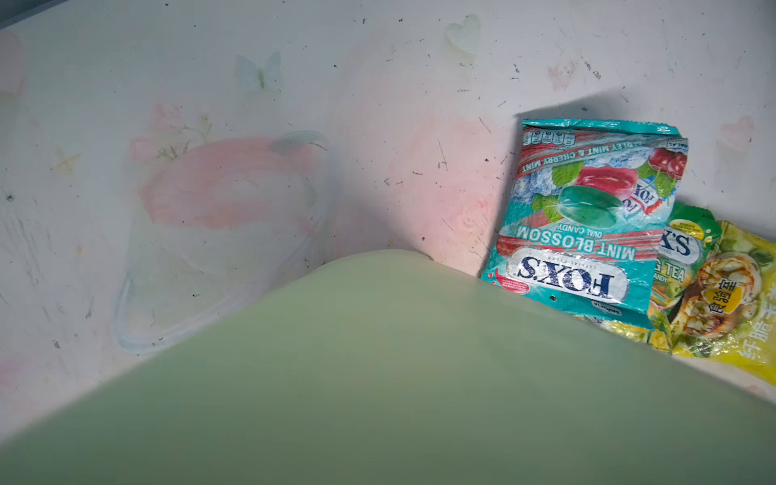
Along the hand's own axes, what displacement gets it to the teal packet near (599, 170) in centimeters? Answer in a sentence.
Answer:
The move is 17.9 cm to the right, 4.9 cm up and 16.4 cm forward.
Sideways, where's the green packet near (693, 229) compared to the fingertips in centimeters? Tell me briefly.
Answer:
Around 29.7 cm to the right.
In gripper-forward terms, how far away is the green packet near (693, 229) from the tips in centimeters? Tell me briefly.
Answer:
Something like 17.8 cm.
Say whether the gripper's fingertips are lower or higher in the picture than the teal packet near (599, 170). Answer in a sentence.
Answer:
The gripper's fingertips are lower in the picture.
